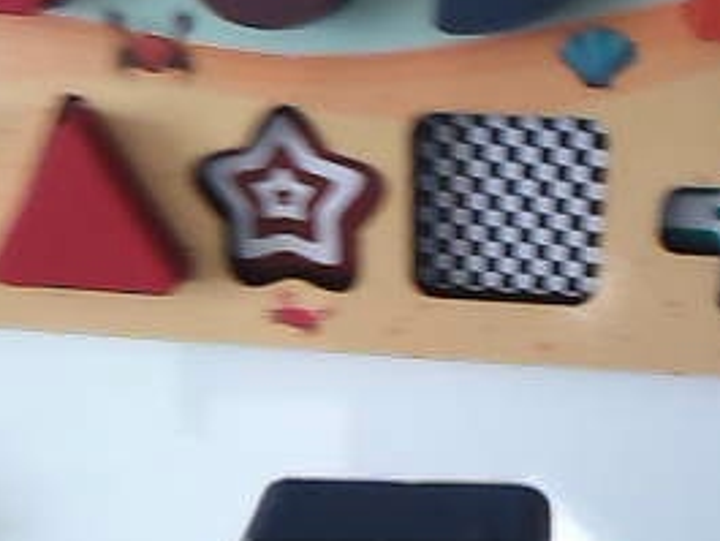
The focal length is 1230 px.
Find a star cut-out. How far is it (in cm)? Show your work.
Position in the image: (297, 199)
Edge pixels: (215, 155), (356, 261)
Span in pixels = √((356 - 215)² + (261 - 155)²) = 176 px
Real span ≈ 3.2 cm
Distance = focal length × real span / span in pixels = 1230 × 3.2 / 176 = 22.4 cm
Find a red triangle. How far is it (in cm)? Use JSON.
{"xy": [85, 232], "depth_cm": 22.6}
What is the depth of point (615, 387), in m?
0.239
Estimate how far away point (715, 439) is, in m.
0.238
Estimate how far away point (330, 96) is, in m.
0.216
